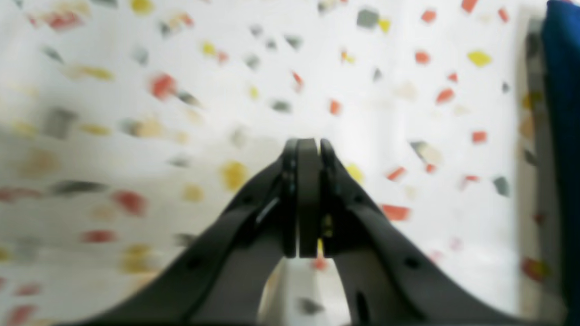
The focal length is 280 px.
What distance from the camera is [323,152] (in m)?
0.109

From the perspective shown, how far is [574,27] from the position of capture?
13.4 cm

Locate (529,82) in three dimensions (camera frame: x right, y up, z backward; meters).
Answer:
(0.128, 0.043, -0.141)

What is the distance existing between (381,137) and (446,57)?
58 millimetres

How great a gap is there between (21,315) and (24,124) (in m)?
0.087

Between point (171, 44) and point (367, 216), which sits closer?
point (367, 216)

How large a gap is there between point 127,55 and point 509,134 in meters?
0.202

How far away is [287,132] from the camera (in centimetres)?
14.0

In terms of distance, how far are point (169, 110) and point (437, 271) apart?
0.137 metres

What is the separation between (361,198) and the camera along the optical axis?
8.7 cm

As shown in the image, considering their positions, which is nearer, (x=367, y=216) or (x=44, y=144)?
(x=367, y=216)

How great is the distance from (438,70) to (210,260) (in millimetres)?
145

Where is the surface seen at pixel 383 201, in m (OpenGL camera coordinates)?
(0.045, -0.019, -0.131)

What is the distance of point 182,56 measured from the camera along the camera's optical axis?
151mm

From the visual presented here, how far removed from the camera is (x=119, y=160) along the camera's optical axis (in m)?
0.139

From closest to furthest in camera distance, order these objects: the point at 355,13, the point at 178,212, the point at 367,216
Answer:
the point at 367,216 < the point at 178,212 < the point at 355,13

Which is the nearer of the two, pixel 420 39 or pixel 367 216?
pixel 367 216

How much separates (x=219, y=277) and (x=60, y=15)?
0.575ft

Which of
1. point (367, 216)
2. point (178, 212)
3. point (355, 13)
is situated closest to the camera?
point (367, 216)

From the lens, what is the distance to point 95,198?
0.134 m

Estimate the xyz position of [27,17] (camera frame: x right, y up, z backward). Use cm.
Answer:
(-13.7, 7.6, -15.3)

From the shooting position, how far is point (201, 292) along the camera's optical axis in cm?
5.6

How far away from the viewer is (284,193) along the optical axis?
0.094m
